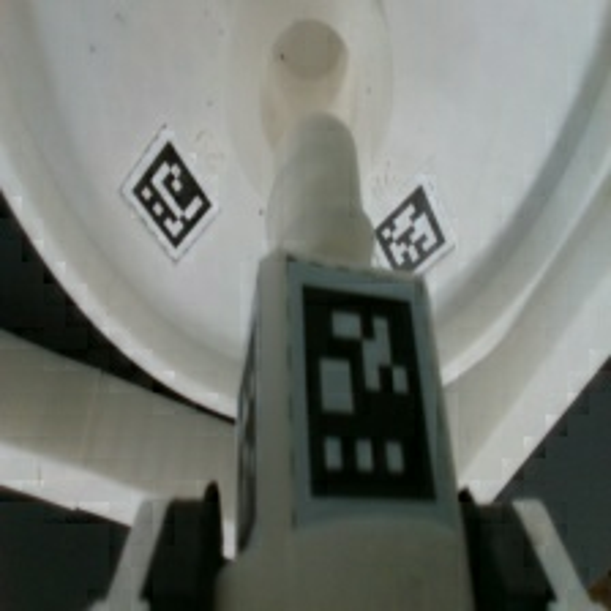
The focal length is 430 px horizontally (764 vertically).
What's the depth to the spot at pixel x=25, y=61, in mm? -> 134 mm
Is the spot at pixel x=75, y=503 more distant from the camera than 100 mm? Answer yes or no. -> yes
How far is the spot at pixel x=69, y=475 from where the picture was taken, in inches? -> 7.4 in
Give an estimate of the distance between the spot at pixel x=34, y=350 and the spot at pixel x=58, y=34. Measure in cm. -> 9.6 cm
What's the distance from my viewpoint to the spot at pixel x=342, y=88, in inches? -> 5.3 in
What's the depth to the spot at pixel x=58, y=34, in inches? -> 5.2 in
